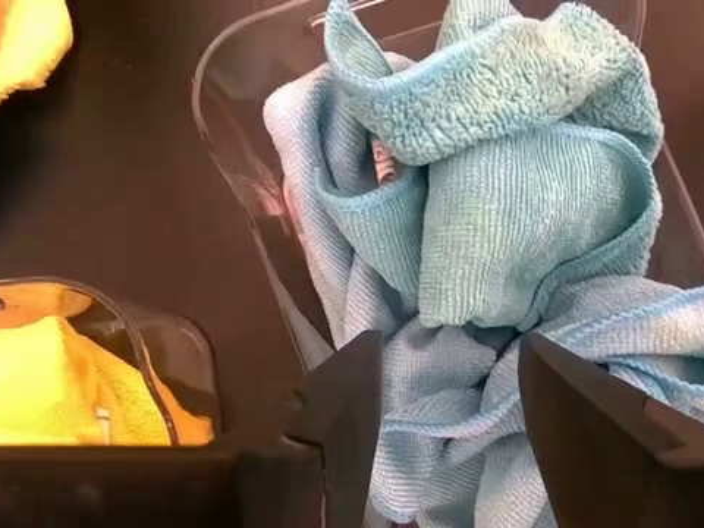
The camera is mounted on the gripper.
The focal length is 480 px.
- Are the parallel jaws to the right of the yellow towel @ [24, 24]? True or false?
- True
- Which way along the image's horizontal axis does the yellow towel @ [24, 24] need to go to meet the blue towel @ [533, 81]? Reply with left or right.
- Right
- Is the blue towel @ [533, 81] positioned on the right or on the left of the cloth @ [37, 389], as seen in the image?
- Right
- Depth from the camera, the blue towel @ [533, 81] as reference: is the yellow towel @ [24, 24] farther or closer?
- Farther
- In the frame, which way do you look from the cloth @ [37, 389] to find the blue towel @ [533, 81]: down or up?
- Up
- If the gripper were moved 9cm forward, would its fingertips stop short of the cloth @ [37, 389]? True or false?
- False
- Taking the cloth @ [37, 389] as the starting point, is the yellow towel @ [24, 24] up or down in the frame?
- Up
